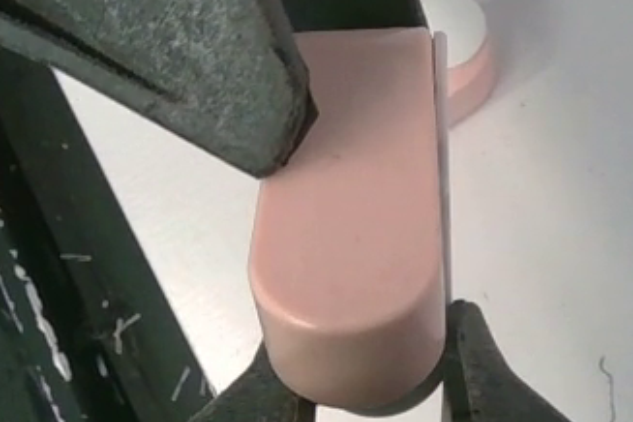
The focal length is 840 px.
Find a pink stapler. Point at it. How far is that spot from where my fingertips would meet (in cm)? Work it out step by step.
Where the fingertips would meet: at (388, 317), depth ~ 14.9 cm
Pink stapler: at (345, 242), depth ~ 9.3 cm
Ahead = object depth - fingertip depth = 9.3 - 14.9 = -5.6 cm
Right of the fingertips ~ -0.4 cm
Down from the fingertips ~ -1.5 cm
Straight-line distance = sqrt(ahead**2 + right**2 + down**2) = sqrt((-5.6)**2 + (-0.4)**2 + (-1.5)**2) = 5.8 cm
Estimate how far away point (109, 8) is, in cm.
9.5
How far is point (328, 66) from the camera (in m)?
0.114
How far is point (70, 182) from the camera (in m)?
0.305
